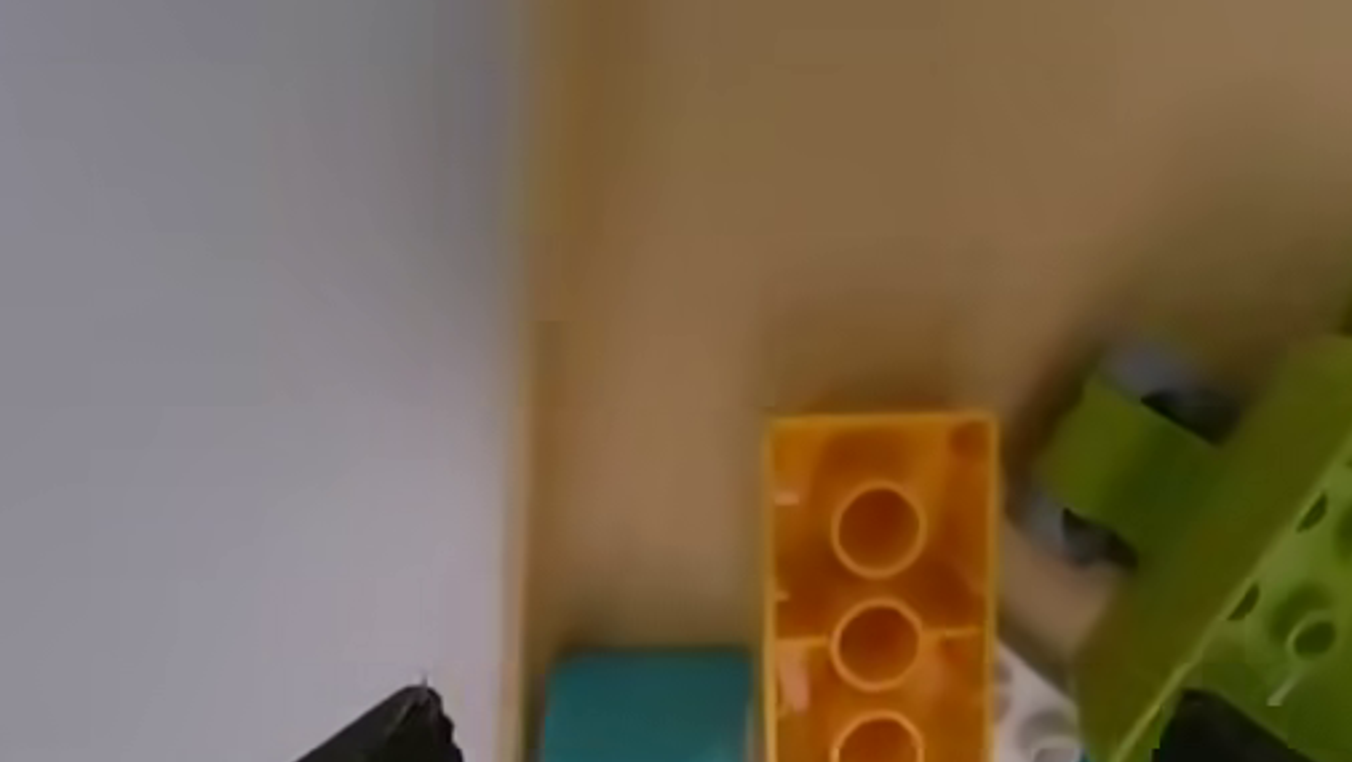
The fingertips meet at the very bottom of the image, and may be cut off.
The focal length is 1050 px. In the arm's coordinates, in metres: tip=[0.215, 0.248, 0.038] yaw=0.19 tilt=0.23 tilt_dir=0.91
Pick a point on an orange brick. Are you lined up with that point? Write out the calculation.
Orange brick: at (877, 525)
Going straight down, the gripper lands at: (724, 467)
Gap right in the image: about 0.020 m
Gap up in the image: about -0.003 m
Image right, in the arm's axes = (cos(yaw), sin(yaw)) = (cos(0.19), sin(0.19)) = (0.982, 0.189)
Image up, in the arm's axes = (-sin(yaw), cos(yaw)) = (-0.189, 0.982)
Move = gap right * image right + gap up * image up = 0.020 * (0.982, 0.189) + (-0.003) * (-0.189, 0.982) = (0.020, 0.001) m
Target = tip + move = (0.215, 0.248) + (0.020, 0.001) = (0.235, 0.249) m
Distance to move = sqrt(0.020^2 + 0.001^2) = 0.02002 m
Lined up (within 0.02 m)? 0.02002 >= 0.02, so no
